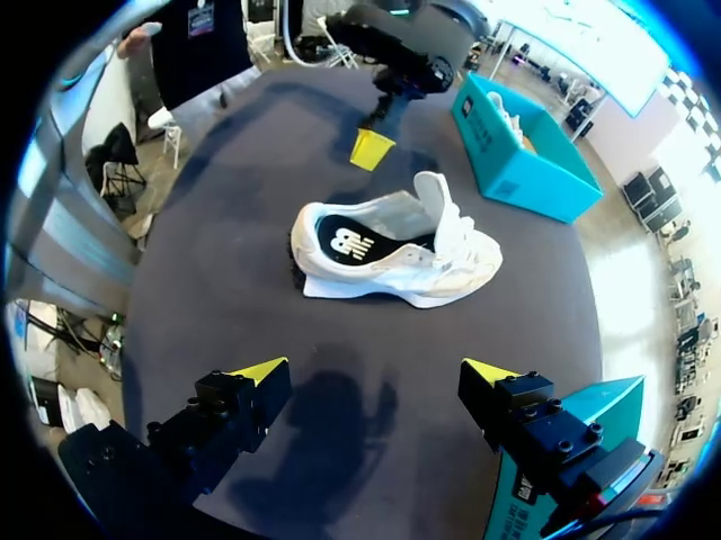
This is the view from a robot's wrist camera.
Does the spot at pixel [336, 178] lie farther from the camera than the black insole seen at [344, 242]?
yes
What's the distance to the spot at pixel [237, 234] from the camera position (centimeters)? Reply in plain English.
In camera coordinates, the spot at pixel [237, 234] has a depth of 31.8cm.
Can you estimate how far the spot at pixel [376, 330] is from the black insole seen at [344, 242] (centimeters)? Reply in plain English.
The segment joining the black insole seen at [344, 242] and the spot at pixel [376, 330] has a length of 12.1cm.
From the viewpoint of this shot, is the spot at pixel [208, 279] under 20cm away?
no
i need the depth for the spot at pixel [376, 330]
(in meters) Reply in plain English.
From where the picture was taken, the spot at pixel [376, 330] is about 0.302m away.
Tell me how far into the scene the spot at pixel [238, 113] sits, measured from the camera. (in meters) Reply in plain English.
The spot at pixel [238, 113] has a depth from the camera of 0.431m.
